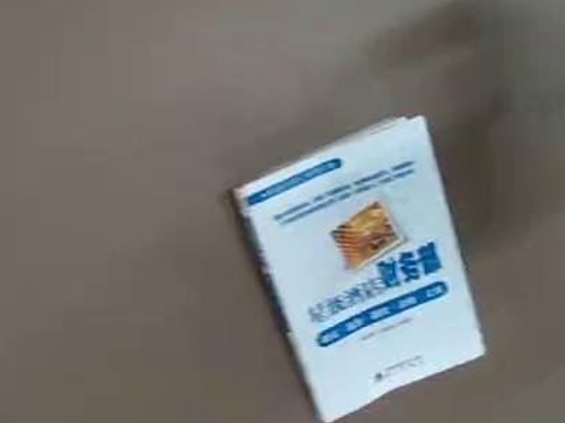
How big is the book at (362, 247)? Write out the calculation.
Real size: about 23.7 cm
Edges: (324, 147), (415, 381)
Apparent size = sqrt((415 - 324)^2 + (381 - 147)^2) = 251 px
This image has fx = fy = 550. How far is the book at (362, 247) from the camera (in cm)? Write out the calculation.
Depth = focal length * real size / apparent size = 550 * 23.7 / 251 = 51.9 cm
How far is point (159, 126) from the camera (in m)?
0.431
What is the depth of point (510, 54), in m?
0.543
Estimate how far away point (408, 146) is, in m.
0.490
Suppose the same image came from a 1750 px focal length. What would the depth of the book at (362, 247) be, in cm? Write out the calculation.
Depth = focal length * real size / apparent size = 1750 * 23.7 / 251 = 165.2 cm
